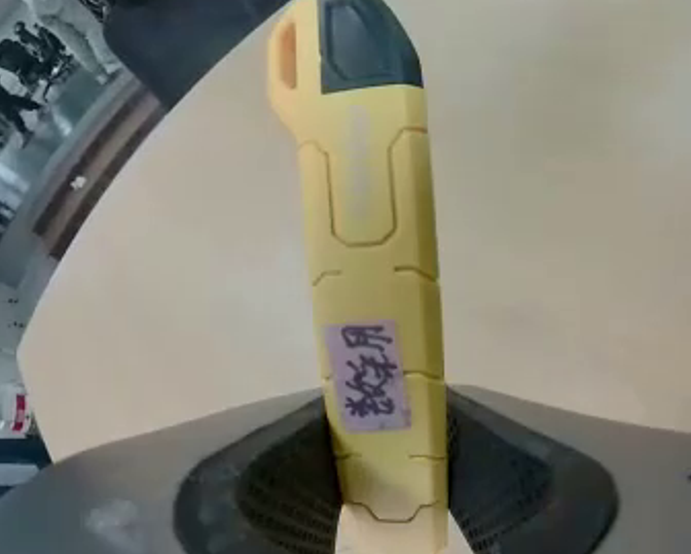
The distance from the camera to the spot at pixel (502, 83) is 11.1 in.
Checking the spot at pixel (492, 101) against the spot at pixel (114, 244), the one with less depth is the spot at pixel (492, 101).
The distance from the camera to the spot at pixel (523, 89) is 10.7 in.
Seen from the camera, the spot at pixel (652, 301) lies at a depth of 7.0 in.
